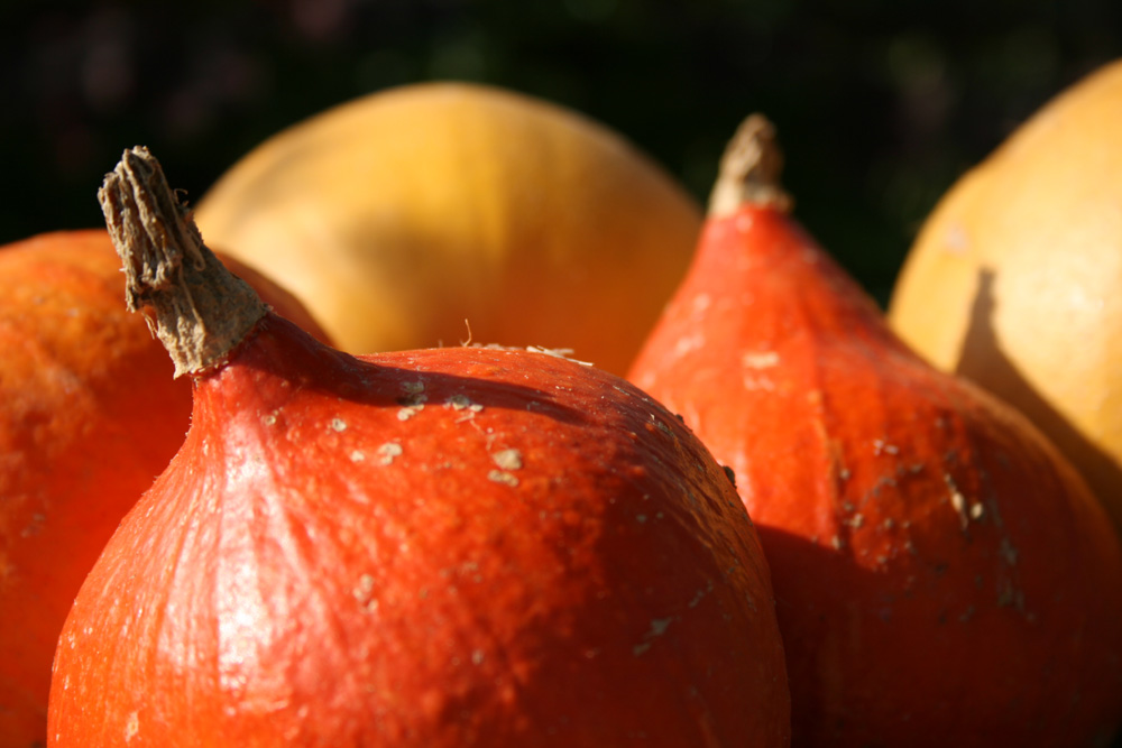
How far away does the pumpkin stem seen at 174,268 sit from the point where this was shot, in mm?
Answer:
350 millimeters or so.
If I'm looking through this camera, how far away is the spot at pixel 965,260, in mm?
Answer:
I'd estimate 553 millimeters.
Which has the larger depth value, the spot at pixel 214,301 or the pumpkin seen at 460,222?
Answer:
That's the pumpkin seen at 460,222.
